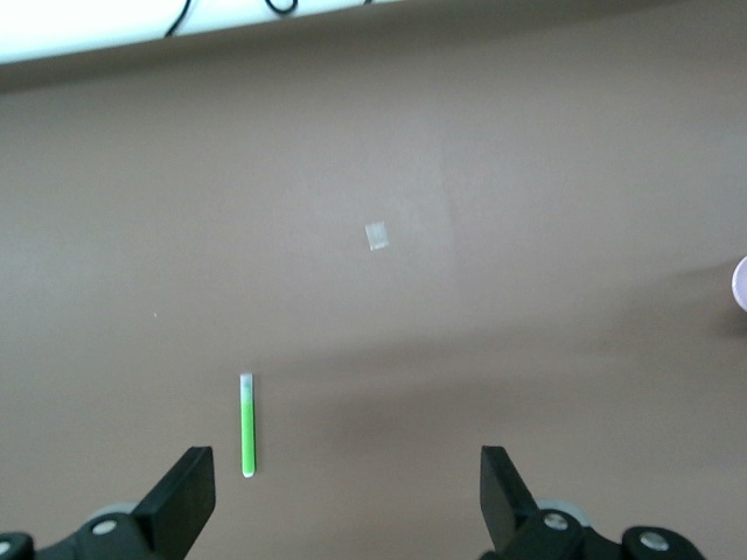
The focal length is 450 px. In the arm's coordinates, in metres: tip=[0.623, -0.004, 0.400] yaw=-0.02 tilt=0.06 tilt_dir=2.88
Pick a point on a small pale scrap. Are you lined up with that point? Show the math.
Small pale scrap: at (376, 236)
Spot straight below the gripper: (388, 310)
Offset right in the image ≈ -0.013 m
Offset up in the image ≈ 0.094 m
Image right, in the arm's axes = (cos(yaw), sin(yaw)) = (cos(-0.02), sin(-0.02)) = (1.000, -0.020)
Image up, in the arm's axes = (-sin(yaw), cos(yaw)) = (0.020, 1.000)
Move = offset right · image right + offset up · image up = -0.013 · (1.000, -0.020) + 0.094 · (0.020, 1.000) = (-0.011, 0.094) m
Target = tip + move = (0.623, -0.004) + (-0.011, 0.094) = (0.612, 0.090) m
Length of the move = √((-0.011)² + 0.094²) = 0.095 m
Lined up (within 0.02 m)? 0.095 ≥ 0.02, so no
